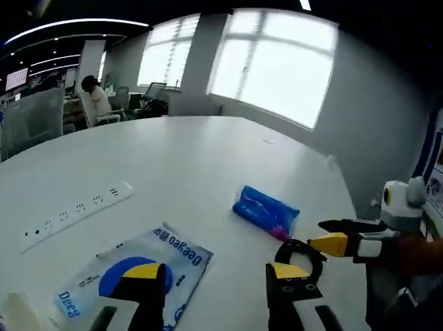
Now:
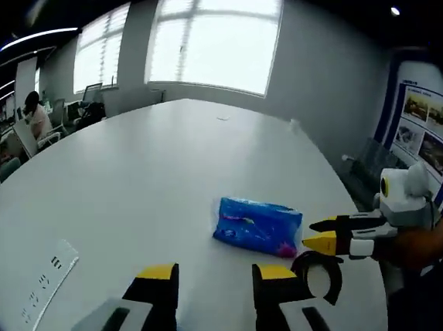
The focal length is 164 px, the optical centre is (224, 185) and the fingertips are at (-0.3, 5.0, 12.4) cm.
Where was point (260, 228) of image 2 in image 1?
[266, 211]
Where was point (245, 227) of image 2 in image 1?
[255, 208]
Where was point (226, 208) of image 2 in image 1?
[246, 192]
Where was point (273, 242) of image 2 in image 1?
[272, 223]
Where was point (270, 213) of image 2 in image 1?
[276, 203]
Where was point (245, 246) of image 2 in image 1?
[252, 220]
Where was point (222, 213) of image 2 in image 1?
[242, 194]
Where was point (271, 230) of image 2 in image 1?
[274, 215]
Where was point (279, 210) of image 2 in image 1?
[284, 204]
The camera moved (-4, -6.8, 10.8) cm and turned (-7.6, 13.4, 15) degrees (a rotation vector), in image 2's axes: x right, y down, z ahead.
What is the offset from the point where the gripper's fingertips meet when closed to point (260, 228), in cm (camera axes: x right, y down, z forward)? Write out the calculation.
Match in image 1: (266, 211)
Lens distortion: small
Corrected for the turn = (266, 211) rotated by (7.6, -13.4, -15) degrees = (229, 182)
Parallax in y = 182 - 228 = -46 px
Pixels from centre = 182 - 185 = -3 px
Depth = (focal length * move down - pixels from centre * move ahead) / parallax = (164 * (-6.8) - (-3) * 10.8) / (-46) = (-1115.2 - (-32.4)) / (-46) = -1082.8 / (-46) = 23.5 cm
Right of the camera: about 5.4 cm
Down from the camera: about 6.4 cm
From the fingertips = (right, down, depth) - fingertips = (5.4, 6.4, 23.5) - (-0.3, 5.0, 12.4) = (5.7, 1.4, 11.1) cm
Between the fingers? no
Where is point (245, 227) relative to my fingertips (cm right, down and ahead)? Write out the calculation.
Match in image 1: (255, 208)
Lens distortion: small
Corrected for the turn = (255, 208) rotated by (7.6, -13.4, -15) degrees = (219, 182)
Parallax in y = 182 - 227 = -45 px
Pixels from centre = 182 - 185 = -3 px
Depth = (focal length * move down - pixels from centre * move ahead) / parallax = (164 * (-6.8) - (-3) * 10.8) / (-45) = (-1115.2 - (-32.4)) / (-45) = -1082.8 / (-45) = 24.1 cm
Right of the camera: about 3.2 cm
Down from the camera: about 6.4 cm
From the fingertips = (right, down, depth) - fingertips = (3.2, 6.4, 24.1) - (-0.3, 5.0, 12.4) = (3.5, 1.4, 11.7) cm
Between the fingers? no
